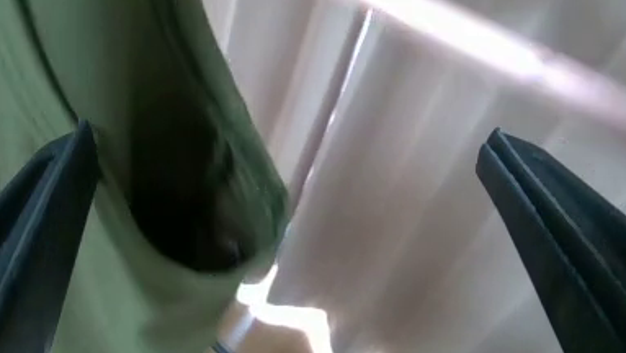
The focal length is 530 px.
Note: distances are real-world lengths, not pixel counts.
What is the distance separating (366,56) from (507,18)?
184 mm

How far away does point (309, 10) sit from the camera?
2.393 ft

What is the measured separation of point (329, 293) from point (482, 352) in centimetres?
31.0

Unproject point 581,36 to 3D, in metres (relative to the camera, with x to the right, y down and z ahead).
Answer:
(0.276, -0.146, 0.586)

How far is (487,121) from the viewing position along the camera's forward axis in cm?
70.3

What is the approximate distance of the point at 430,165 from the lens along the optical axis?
0.792 meters

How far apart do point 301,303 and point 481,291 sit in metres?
0.440

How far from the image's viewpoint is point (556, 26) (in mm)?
594

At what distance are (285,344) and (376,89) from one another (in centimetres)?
61.5

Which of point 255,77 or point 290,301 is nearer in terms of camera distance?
point 255,77

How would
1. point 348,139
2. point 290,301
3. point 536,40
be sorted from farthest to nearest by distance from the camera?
1. point 290,301
2. point 348,139
3. point 536,40

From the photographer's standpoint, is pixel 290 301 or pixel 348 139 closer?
pixel 348 139

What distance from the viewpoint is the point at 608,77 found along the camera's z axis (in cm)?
60.0

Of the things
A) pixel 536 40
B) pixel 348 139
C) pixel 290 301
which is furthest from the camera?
pixel 290 301

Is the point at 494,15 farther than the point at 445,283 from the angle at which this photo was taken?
No

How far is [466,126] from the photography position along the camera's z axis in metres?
0.723

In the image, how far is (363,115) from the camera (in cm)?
79.0

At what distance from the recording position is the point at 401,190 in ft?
2.799

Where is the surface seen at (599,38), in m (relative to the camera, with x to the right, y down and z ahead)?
(0.291, -0.142, 0.580)

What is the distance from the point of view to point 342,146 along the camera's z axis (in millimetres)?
853

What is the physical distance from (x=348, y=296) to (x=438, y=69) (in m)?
0.558

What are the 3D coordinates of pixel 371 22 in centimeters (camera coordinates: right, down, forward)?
(7.4, -20.1, 70.3)

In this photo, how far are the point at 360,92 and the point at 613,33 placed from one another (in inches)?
12.25
